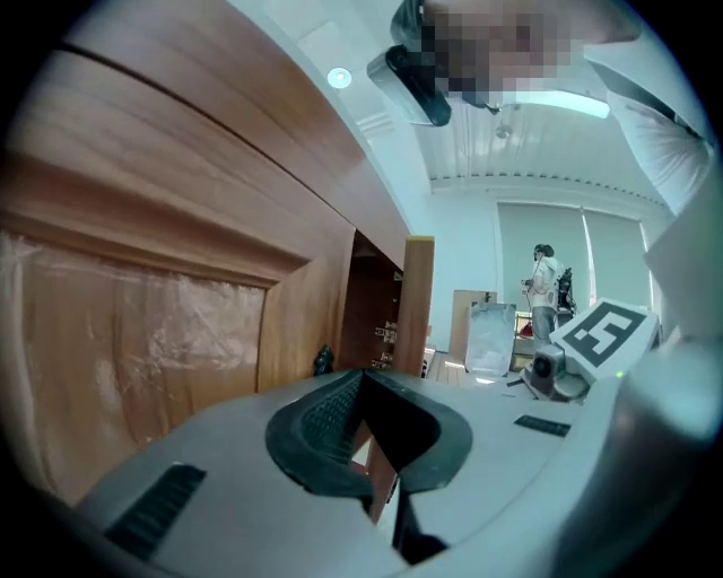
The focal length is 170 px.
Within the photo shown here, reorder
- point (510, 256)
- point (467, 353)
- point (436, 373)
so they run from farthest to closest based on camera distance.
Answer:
point (510, 256) → point (467, 353) → point (436, 373)

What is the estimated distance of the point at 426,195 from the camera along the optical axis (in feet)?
9.566

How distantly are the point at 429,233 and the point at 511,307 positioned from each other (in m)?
1.776

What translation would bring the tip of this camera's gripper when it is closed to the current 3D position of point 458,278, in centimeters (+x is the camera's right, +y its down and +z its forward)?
(155.1, -19.4, 239.6)

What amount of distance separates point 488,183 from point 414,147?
1.543 m

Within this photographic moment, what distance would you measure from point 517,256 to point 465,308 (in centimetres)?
129.1

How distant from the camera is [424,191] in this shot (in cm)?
281.3

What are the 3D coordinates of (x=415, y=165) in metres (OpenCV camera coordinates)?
(0.843, -1.885, 2.238)

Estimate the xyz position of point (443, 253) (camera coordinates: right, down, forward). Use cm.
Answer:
(139.0, -56.6, 266.6)

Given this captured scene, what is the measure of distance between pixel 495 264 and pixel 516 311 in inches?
31.87

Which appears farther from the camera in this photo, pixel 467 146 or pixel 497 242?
pixel 497 242

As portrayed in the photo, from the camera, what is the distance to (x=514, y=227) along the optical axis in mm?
2250

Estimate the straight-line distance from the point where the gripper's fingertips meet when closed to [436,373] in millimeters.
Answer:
1767

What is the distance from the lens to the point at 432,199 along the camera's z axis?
2859mm

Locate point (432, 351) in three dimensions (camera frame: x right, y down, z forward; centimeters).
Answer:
(89.1, 80.7, 195.6)

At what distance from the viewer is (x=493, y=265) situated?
226.6cm

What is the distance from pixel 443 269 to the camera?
2.635 meters

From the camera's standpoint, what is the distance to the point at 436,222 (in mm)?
2777

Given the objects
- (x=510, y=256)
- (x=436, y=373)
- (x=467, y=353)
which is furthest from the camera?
(x=510, y=256)

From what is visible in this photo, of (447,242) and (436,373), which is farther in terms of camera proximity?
(447,242)

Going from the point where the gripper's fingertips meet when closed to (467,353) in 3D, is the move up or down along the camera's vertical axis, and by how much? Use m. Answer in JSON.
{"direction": "down", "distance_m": 0.771}

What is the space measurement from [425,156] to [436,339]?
2899mm

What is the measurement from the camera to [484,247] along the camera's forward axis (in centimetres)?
236.3

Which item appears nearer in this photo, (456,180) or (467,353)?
(467,353)

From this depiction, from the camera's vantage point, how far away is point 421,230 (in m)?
2.890

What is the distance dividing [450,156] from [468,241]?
4.678ft
